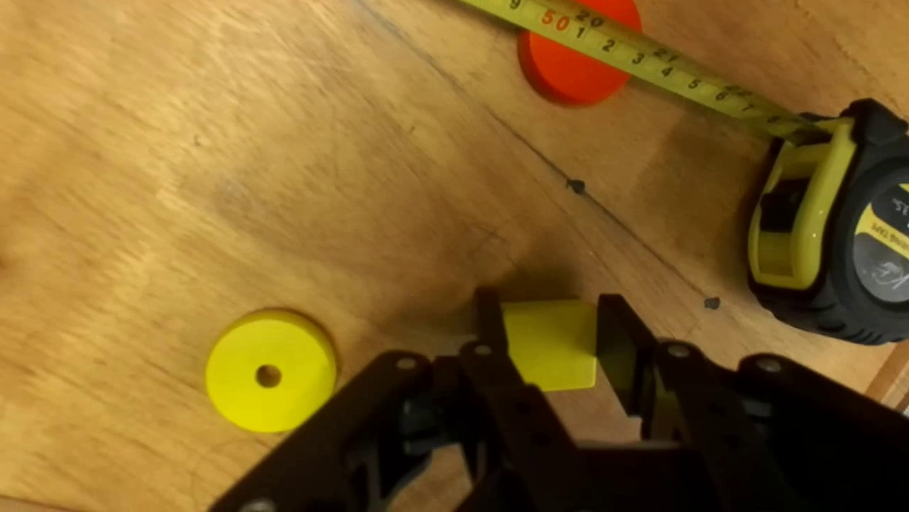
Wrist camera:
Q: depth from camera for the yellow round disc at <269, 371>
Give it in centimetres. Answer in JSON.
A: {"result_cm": 15.6}
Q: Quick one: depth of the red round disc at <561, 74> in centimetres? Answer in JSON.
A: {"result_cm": 15.3}
